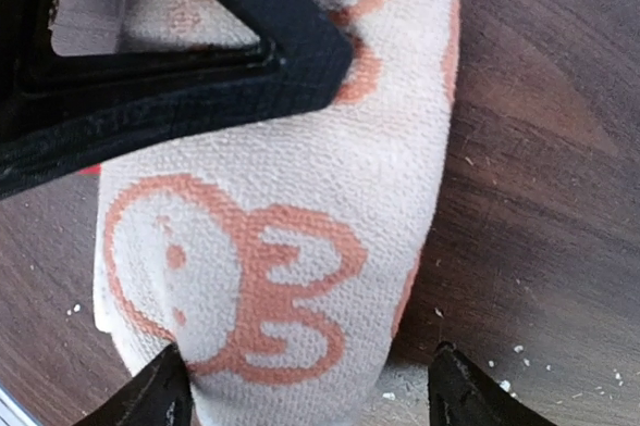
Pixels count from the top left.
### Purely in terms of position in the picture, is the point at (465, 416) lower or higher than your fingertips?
Lower.

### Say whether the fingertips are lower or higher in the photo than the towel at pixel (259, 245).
Lower.

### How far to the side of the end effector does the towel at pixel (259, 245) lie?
Left: 1.1 cm.

